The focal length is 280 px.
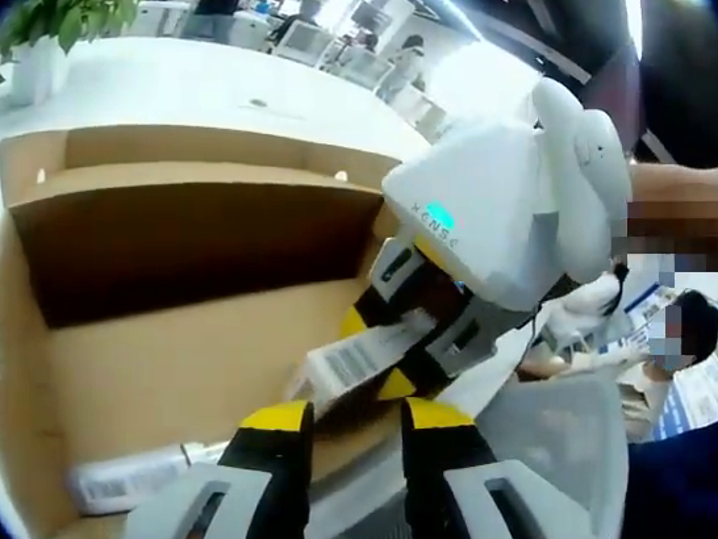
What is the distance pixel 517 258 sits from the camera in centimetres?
6.9

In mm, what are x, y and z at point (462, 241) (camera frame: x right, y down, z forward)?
(29, -8, 73)

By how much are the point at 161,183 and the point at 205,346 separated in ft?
0.361

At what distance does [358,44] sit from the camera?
239.8 centimetres

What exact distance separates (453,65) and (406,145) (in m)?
4.759

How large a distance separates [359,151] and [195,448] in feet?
0.956

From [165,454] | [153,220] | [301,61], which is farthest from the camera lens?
[301,61]

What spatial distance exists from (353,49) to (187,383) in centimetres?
330.4

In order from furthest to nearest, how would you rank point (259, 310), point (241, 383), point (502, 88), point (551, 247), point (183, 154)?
1. point (502, 88)
2. point (183, 154)
3. point (259, 310)
4. point (241, 383)
5. point (551, 247)

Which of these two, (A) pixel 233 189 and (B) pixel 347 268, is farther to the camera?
(B) pixel 347 268

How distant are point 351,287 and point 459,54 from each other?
17.993ft

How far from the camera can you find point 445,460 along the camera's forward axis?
0.194 ft

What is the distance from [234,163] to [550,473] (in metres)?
0.447

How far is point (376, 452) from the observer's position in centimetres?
18.0

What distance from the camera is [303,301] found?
9.12 inches

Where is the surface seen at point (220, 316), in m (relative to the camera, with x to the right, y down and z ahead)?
(-0.102, 0.033, 0.183)

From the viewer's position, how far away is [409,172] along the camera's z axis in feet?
0.263

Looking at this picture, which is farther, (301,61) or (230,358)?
(301,61)

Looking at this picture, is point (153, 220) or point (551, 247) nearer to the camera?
point (551, 247)

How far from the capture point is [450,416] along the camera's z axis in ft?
0.284

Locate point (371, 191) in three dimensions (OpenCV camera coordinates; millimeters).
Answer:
(11, -66, 228)

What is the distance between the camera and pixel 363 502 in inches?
5.77

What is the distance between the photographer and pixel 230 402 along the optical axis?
150 mm
